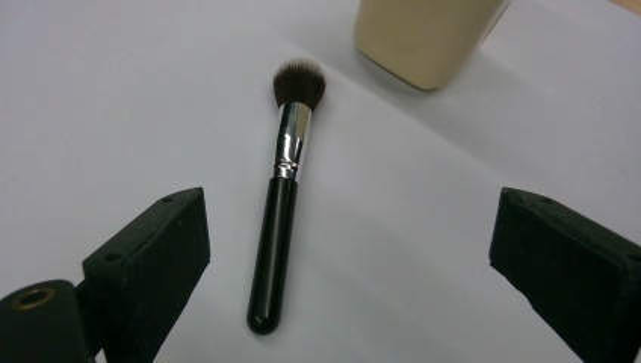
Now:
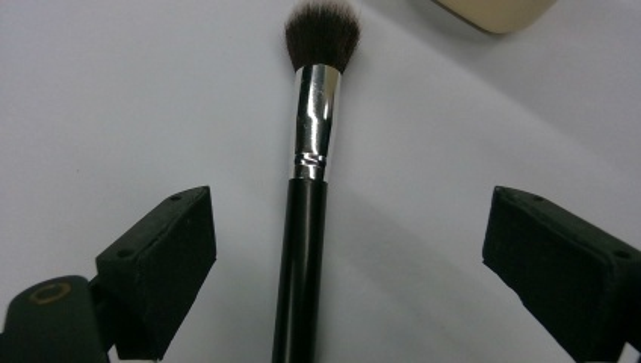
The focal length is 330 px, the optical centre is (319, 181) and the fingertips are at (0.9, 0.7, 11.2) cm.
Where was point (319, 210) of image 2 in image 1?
[290, 203]
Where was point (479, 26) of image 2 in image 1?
[414, 84]
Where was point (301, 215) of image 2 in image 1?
[276, 204]
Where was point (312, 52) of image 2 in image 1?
[290, 94]
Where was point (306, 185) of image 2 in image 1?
[280, 182]
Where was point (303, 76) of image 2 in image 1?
[283, 110]
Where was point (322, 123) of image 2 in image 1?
[296, 140]
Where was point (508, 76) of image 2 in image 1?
[437, 119]
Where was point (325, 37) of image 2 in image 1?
[300, 84]
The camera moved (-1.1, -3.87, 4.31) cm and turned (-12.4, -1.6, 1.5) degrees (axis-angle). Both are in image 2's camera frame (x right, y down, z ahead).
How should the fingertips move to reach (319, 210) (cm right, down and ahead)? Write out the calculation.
Same point in image 1: (290, 203)
Lens distortion: small
Without the rotation = (290, 203) rotated by (12.4, 1.6, -1.5) degrees = (299, 132)
Disparity in y = 132 − 210 = -78 px
Pixels from centre = 132 − 181 = -49 px
Depth = (focal length × move down − pixels from centre × move ahead) / disparity = (330 × (-3.87) − (-49) × 4.31) / (-78) = (-1277.1 − (-211.19)) / (-78) = -1065.91 / (-78) = 13.7 cm
Right of the camera = (x − centre x) × depth / focal length = (319 − 319) × 13.7 / 330 = 0.0 cm
Down from the camera = (y − centre y) × depth / focal length = (210 − 181) × 13.7 / 330 = 1.2 cm
Offset = (right, down, depth) − fingertips = (0.0, 1.2, 13.7) − (0.9, 0.7, 11.2) = (-0.9, 0.5, 2.5) cm
Would closing now pinch that exact spot? no
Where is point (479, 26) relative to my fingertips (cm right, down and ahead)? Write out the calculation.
Same point in image 1: (414, 84)
Lens distortion: small
Without the rotation = (414, 84) rotated by (12.4, 1.6, -1.5) degrees = (430, -5)
Disparity in x = 430 − 479 = -49 px
Pixels from centre = 430 − 319 = 111 px
Depth = (focal length × move right − pixels from centre × move ahead) / disparity = (330 × (-1.1) − 111 × 4.31) / (-49) = (-363 − 478.41) / (-49) = -841.41 / (-49) = 17.2 cm
Right of the camera = (x − centre x) × depth / focal length = (479 − 319) × 17.2 / 330 = 8.3 cm
Down from the camera = (y − centre y) × depth / focal length = (26 − 181) × 17.2 / 330 = -8.1 cm
Offset = (right, down, depth) − fingertips = (8.3, -8.1, 17.2) − (0.9, 0.7, 11.2) = (7.4, -8.8, 6.0) cm
Would closing now pinch that exact spot? no
